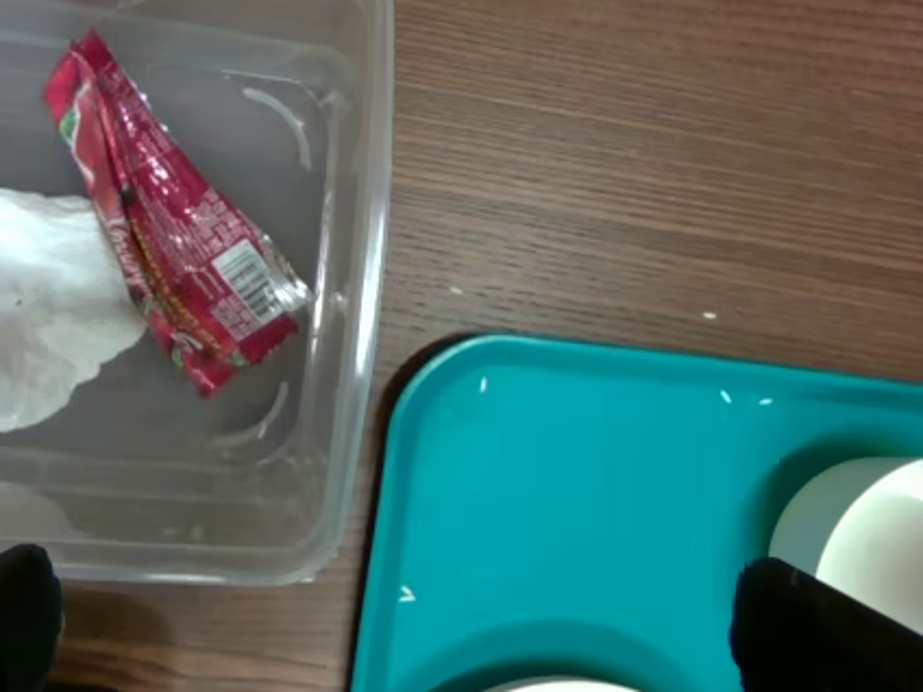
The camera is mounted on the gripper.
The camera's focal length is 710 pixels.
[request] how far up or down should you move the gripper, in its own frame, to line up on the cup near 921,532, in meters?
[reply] Down 0.124 meters.
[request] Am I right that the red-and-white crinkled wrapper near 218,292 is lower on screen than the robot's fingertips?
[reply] No.
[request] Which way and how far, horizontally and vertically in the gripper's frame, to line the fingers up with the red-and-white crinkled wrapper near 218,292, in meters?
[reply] Left 0.071 meters, then down 0.036 meters.
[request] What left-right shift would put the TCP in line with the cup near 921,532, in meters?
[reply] Right 0.212 meters.
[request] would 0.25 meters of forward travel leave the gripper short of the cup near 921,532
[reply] No.
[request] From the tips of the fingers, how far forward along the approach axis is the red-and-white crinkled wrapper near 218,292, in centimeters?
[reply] Approximately 18.7 centimeters.
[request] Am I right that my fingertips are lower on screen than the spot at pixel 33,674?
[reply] No.
